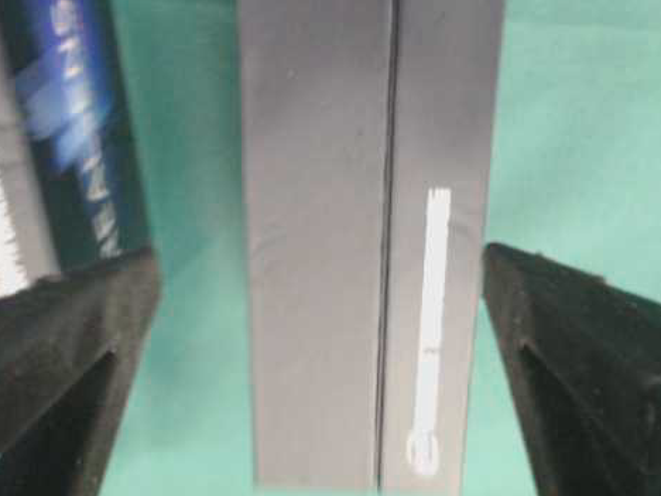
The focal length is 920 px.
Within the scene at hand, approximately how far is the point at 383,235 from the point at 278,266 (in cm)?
2.5

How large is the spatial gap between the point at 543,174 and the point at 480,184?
9.8 centimetres

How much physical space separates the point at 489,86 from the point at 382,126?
23 mm

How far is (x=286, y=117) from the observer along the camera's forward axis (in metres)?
0.188

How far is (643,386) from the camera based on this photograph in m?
0.095

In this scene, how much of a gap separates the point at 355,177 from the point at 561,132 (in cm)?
10.8

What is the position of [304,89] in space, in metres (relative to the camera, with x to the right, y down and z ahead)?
(-0.005, -0.032, 0.185)

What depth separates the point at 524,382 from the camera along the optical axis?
0.138 meters

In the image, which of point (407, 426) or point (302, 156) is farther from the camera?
point (407, 426)

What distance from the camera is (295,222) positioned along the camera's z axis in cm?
20.0

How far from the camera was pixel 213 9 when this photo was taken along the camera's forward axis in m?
0.266

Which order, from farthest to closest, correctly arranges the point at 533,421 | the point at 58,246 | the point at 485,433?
1. the point at 485,433
2. the point at 58,246
3. the point at 533,421

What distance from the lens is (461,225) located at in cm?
19.7

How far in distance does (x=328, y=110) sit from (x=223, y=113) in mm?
99

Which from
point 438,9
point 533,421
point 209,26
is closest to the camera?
point 533,421

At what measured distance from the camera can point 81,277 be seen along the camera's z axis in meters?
0.133

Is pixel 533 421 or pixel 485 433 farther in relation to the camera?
pixel 485 433

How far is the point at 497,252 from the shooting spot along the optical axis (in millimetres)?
150

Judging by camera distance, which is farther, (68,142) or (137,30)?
(137,30)

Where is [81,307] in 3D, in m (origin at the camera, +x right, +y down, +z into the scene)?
(-0.033, 0.008, 0.122)

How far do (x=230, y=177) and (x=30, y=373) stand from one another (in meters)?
0.186

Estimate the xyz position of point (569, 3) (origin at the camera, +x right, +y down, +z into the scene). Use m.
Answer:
(0.068, -0.070, 0.261)

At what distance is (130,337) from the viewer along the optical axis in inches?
5.66
